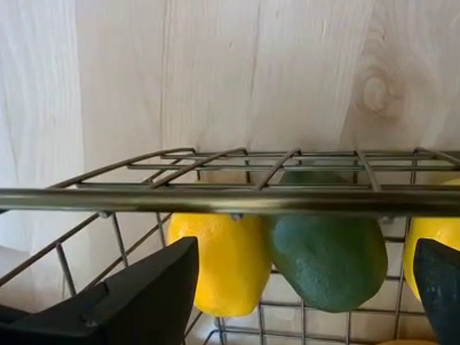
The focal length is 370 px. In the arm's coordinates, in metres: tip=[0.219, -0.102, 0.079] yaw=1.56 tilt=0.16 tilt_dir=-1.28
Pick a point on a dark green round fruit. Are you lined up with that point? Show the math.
Dark green round fruit: at (327, 248)
Where the gripper would land: (307, 160)
Gap right in the picture ≈ 0.012 m
Gap up in the picture ≈ -0.024 m
Picture right, in the arm's axes = (cos(yaw), sin(yaw)) = (cos(1.56), sin(1.56)) = (0.011, 1.000)
Picture up, in the arm's axes = (-sin(yaw), cos(yaw)) = (-1.000, 0.011)
Move = gap right × picture right + gap up × picture up = 0.012 × (0.011, 1.000) + (-0.024) × (-1.000, 0.011) = (0.024, 0.012) m
New position = tip + move = (0.219, -0.102) + (0.024, 0.012) = (0.243, -0.090) m
Length of the move = √(0.024² + 0.012²) = 0.027 m
Lined up (within 0.02 m)? 0.027 ≥ 0.02, so no
